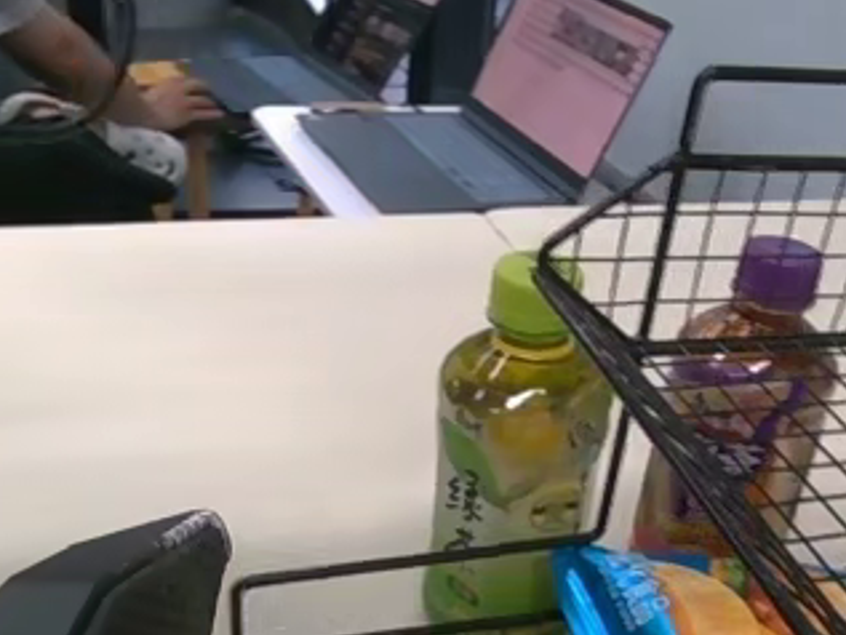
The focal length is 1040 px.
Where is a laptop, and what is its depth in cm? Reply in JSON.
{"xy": [572, 54], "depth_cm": 122.3}
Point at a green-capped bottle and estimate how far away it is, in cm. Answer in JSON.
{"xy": [527, 404], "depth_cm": 33.3}
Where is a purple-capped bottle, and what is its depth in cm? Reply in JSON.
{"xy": [756, 404], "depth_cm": 36.6}
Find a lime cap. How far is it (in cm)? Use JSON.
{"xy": [519, 310], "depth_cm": 32.4}
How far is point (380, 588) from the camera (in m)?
0.420
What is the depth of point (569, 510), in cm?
35.6
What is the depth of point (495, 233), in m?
0.738
